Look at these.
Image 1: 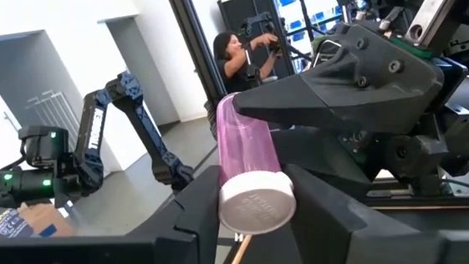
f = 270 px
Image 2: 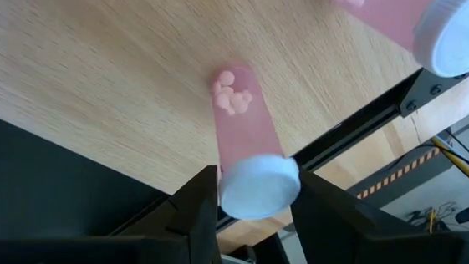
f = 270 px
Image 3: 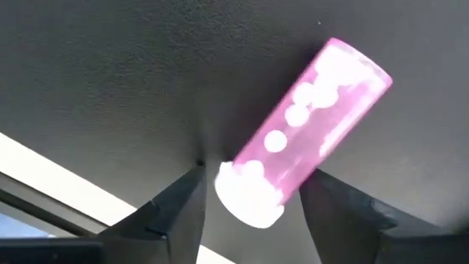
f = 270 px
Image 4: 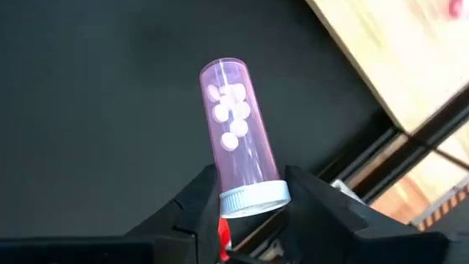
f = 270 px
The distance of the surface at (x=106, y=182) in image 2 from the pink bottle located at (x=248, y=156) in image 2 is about 0.5 ft.
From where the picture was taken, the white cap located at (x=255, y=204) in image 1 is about 0.3 ft away.
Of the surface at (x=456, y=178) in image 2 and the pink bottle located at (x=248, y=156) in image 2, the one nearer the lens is the pink bottle located at (x=248, y=156) in image 2.
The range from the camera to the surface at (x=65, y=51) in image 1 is 11.8 ft.
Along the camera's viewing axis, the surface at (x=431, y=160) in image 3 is 0.4 ft out.
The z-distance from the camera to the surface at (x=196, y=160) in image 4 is 0.9 ft.
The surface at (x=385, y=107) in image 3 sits 0.3 ft from the camera.
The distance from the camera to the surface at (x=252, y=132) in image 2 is 0.3 ft.
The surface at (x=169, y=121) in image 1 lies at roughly 16.3 ft from the camera.
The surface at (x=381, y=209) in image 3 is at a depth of 0.2 ft.
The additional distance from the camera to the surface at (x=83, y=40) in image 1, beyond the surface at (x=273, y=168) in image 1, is 12.2 ft.
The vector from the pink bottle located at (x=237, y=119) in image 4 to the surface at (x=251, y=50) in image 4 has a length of 0.5 ft.
